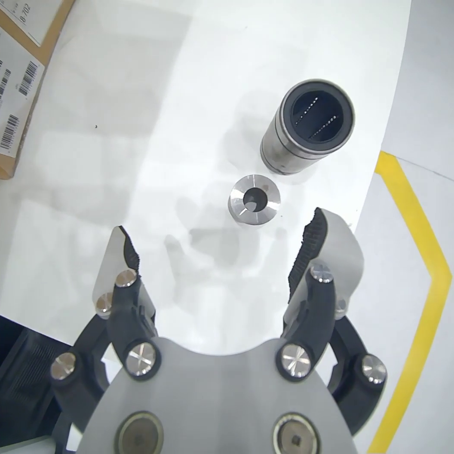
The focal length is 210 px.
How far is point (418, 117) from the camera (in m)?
0.799
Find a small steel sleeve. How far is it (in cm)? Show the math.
Location: (254, 204)
Endpoints: (228, 199), (280, 199)
Apparent size = 280 − 228 = 52 px
Actual size ≈ 3.9 cm
Distance = focal length × actual size / apparent size = 210 × 3.9 / 52 = 15.8 cm
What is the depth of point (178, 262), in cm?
20.2
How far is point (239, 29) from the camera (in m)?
0.199
